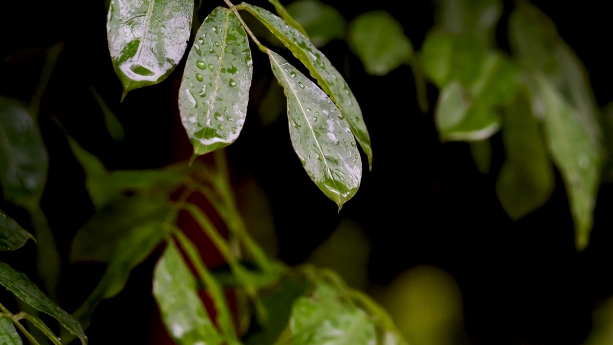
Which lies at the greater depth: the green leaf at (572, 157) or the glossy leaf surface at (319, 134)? green leaf
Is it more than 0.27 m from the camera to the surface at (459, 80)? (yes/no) Yes
